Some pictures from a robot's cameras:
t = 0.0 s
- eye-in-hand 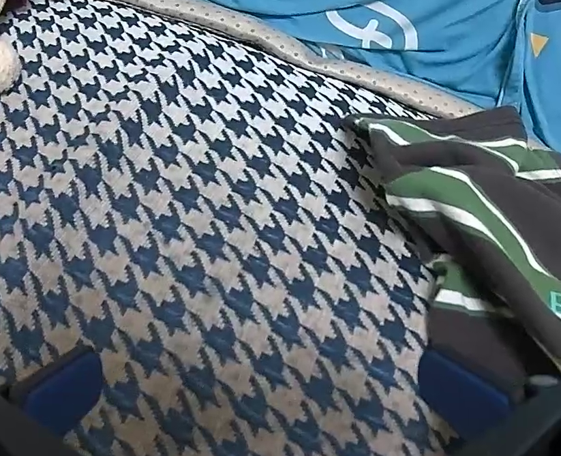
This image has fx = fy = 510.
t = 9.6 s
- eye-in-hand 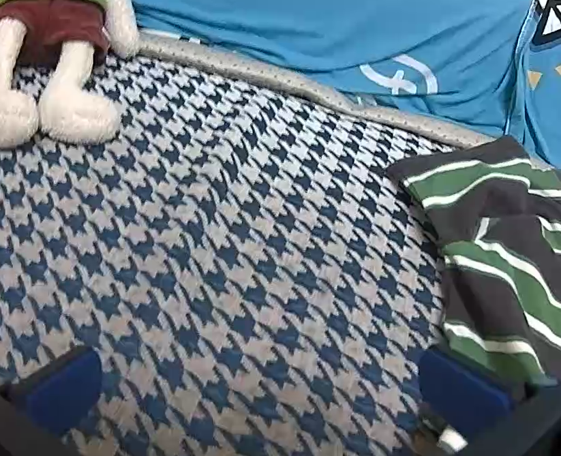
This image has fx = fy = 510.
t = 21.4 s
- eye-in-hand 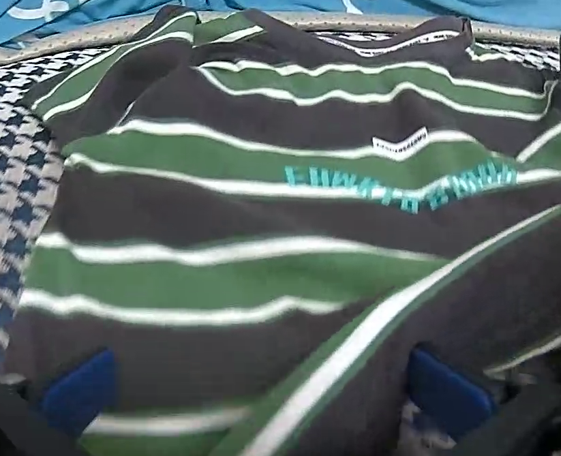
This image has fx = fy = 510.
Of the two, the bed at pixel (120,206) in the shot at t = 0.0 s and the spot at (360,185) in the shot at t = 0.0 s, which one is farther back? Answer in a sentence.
Between the bed at pixel (120,206) in the shot at t = 0.0 s and the spot at (360,185) in the shot at t = 0.0 s, the greater distance from the camera belongs to the spot at (360,185) in the shot at t = 0.0 s.

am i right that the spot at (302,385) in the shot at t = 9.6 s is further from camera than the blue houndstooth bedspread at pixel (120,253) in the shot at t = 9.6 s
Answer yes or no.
no

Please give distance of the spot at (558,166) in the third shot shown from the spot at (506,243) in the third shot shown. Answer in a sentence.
The straight-line distance between the spot at (558,166) in the third shot shown and the spot at (506,243) in the third shot shown is 166 mm.

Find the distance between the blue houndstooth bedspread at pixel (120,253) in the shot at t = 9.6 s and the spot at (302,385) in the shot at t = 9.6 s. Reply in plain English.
Straight-line distance, the blue houndstooth bedspread at pixel (120,253) in the shot at t = 9.6 s to the spot at (302,385) in the shot at t = 9.6 s: 127 mm.

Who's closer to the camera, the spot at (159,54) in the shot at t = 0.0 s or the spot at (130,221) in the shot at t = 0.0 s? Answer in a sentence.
Of the spot at (159,54) in the shot at t = 0.0 s and the spot at (130,221) in the shot at t = 0.0 s, the lower depth value goes to the spot at (130,221) in the shot at t = 0.0 s.

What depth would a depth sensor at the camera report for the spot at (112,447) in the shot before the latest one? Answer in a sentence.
From the lens, the spot at (112,447) in the shot before the latest one is about 197 mm away.

